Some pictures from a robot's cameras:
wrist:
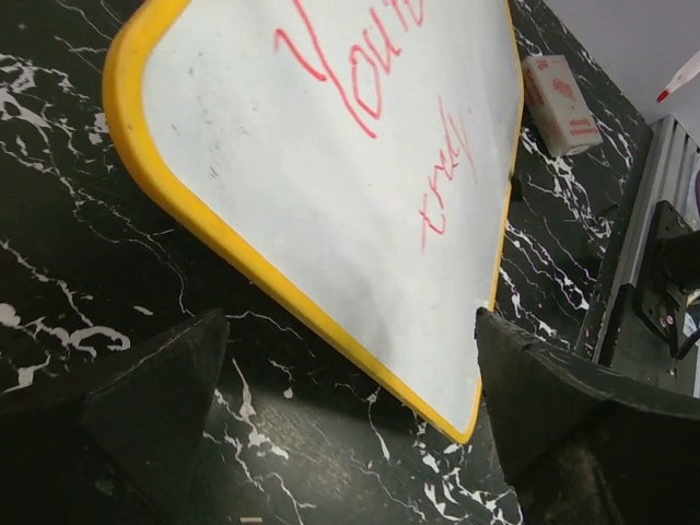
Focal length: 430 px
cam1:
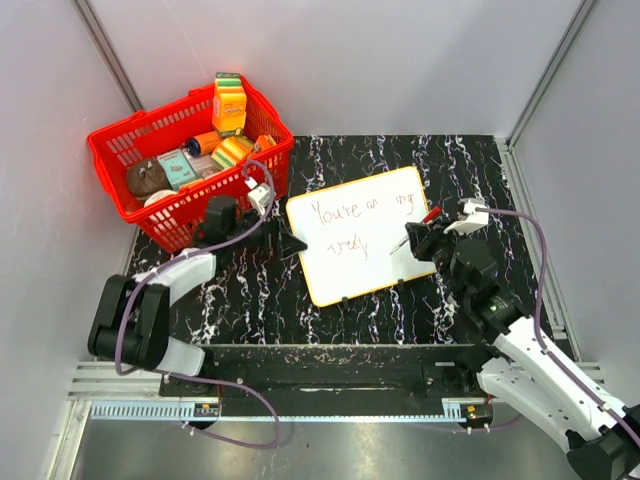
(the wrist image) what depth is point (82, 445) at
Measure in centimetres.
7

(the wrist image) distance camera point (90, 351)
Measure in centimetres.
22

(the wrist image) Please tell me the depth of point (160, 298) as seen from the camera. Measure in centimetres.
24

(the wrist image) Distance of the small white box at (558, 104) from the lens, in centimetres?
46

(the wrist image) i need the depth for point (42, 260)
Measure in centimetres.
22

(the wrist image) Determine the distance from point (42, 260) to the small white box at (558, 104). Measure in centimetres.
49

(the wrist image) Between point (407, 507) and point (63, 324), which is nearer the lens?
point (63, 324)

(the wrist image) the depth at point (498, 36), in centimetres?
35

